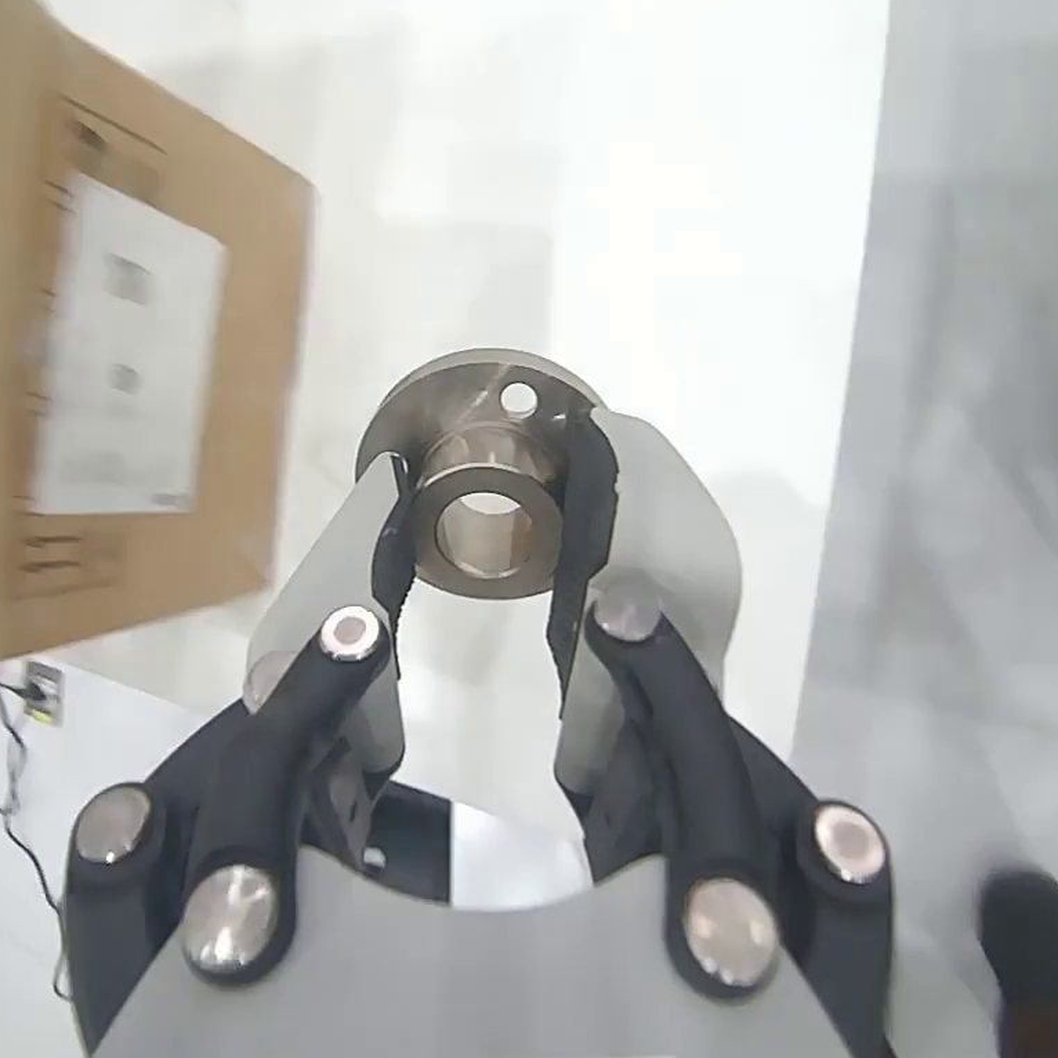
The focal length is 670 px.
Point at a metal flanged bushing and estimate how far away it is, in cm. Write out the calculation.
Location: (481, 421)
Edges: (436, 586), (500, 350)
Span in the image = √((500 - 436)² + (586 - 350)²) = 245 px
Physical span ≈ 5.0 cm
Distance from the camera = focal length × physical span / span in the image = 670 × 5.0 / 245 = 13.7 cm
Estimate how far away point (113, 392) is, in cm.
26.8
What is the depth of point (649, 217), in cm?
29.9
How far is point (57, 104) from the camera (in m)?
0.224
